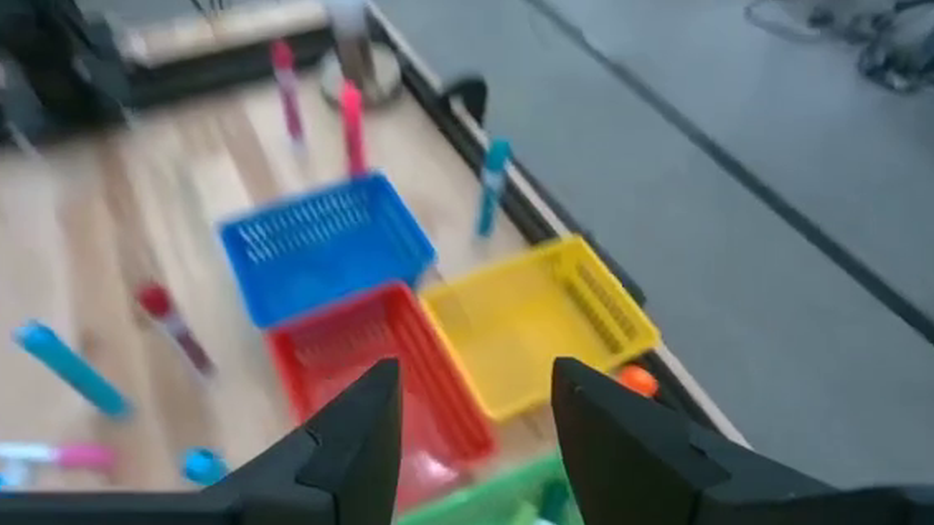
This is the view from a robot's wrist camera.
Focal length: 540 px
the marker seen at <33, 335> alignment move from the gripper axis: 24cm to the left and 8cm down
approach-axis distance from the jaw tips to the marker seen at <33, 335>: 18cm
